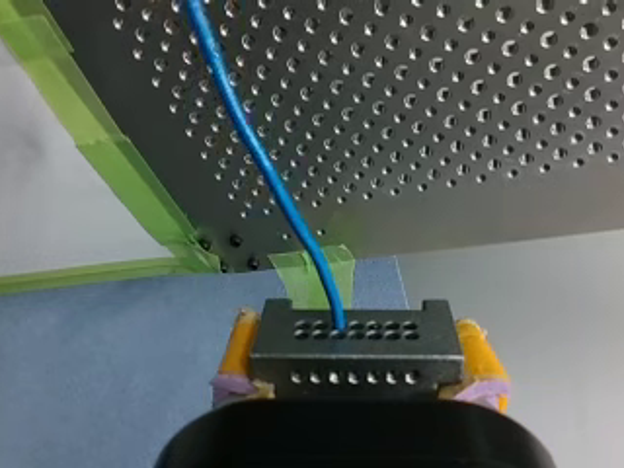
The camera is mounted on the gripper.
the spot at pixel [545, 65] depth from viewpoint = 318 mm
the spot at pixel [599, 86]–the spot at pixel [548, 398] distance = 480 mm
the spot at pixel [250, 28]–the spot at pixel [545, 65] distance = 163 mm
